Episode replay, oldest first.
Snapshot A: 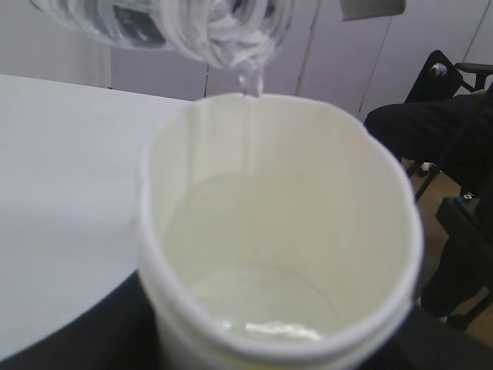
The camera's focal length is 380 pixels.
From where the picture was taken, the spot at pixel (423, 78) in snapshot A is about 1.353 m away.
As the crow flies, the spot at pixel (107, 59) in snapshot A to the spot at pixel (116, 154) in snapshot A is 1.159 m.
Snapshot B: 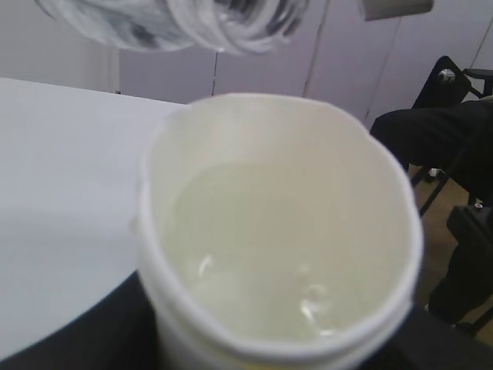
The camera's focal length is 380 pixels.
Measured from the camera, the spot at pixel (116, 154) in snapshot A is 0.391 m away.
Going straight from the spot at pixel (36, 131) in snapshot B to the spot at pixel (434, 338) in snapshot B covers 0.433 m.
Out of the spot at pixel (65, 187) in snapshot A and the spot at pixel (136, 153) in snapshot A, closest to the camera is the spot at pixel (65, 187) in snapshot A.
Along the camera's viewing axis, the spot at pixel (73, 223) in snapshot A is 0.294 m out.
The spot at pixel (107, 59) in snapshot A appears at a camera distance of 1.410 m.
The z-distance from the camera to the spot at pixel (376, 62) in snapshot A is 1.740 m.
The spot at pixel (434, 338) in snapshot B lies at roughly 0.069 m from the camera.
